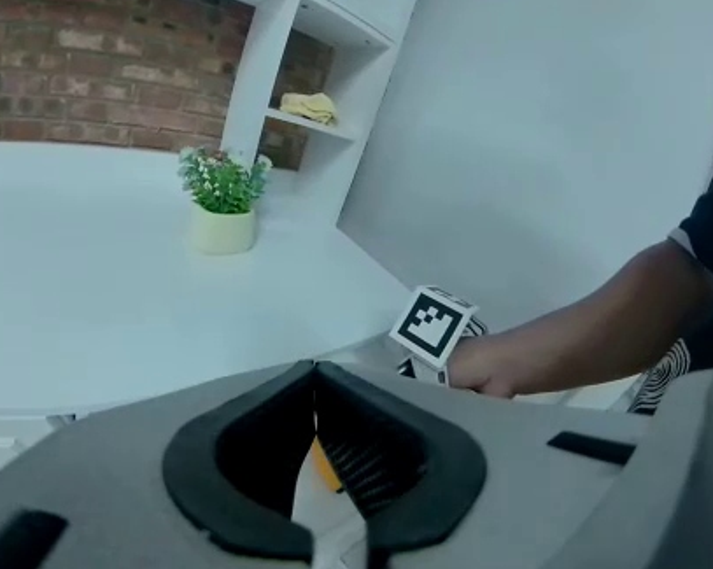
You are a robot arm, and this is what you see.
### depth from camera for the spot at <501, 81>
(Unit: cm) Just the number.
62

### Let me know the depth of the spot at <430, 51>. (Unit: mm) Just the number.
736

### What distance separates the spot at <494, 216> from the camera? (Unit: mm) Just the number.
748

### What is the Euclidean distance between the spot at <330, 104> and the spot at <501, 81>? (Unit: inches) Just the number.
22

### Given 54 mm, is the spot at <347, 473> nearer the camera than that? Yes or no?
no

